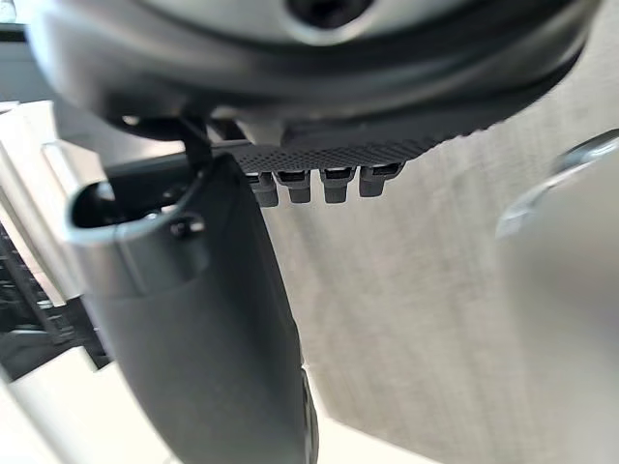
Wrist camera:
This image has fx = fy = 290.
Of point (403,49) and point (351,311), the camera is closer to point (403,49).
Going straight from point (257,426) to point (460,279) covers 73.0 cm.
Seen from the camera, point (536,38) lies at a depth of 4.2 cm.
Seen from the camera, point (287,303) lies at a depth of 7.8 cm.
